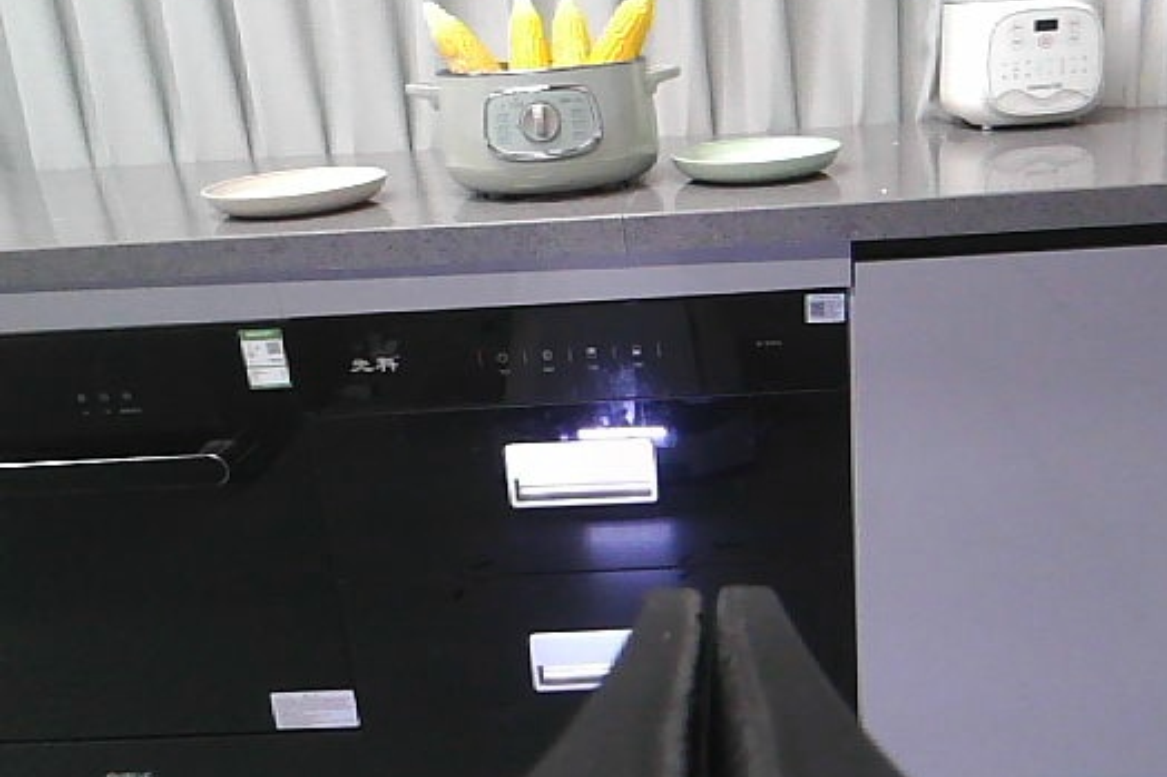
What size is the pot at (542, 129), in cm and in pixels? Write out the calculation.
Actual span ≈ 25.6 cm
Edge pixels: (437, 138), (656, 121)
Apparent span = √((656 - 437)² + (138 - 121)²) = 220 px
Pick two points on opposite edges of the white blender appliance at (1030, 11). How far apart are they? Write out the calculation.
Actual span ≈ 20.2 cm
Edge pixels: (943, 11), (1101, 11)
Apparent span = 1101 - 943 = 158 px
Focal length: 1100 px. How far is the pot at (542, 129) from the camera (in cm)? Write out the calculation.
Distance from the camera = focal length × actual span / apparent span = 1100 × 25.6 / 220 = 128.0 cm
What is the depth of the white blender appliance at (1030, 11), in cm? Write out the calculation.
Distance from the camera = focal length × actual span / apparent span = 1100 × 20.2 / 158 = 140.6 cm
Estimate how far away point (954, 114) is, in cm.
152.4
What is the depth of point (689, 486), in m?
1.21
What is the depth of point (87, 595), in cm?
125.0
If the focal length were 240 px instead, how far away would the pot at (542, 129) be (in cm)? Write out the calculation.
Distance from the camera = focal length × actual span / apparent span = 240 × 25.6 / 220 = 27.9 cm
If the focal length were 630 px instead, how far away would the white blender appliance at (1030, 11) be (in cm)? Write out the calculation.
Distance from the camera = focal length × actual span / apparent span = 630 × 20.2 / 158 = 80.5 cm
